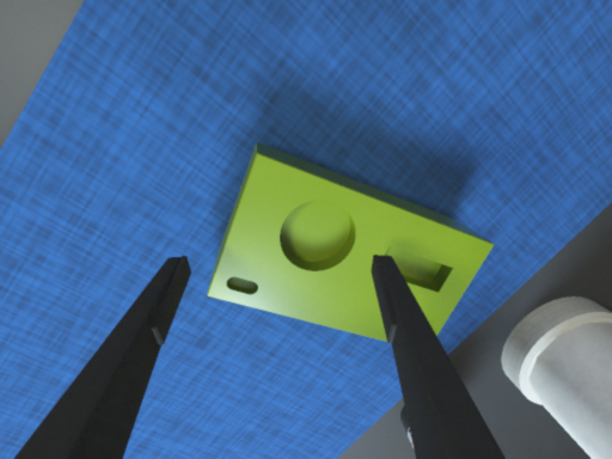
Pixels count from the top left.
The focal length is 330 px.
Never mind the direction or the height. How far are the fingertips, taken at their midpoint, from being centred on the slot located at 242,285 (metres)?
0.030 metres
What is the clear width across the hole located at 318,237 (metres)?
0.037 metres
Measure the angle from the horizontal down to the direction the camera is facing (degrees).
67°
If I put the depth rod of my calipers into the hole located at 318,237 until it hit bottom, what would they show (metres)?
0.011 metres
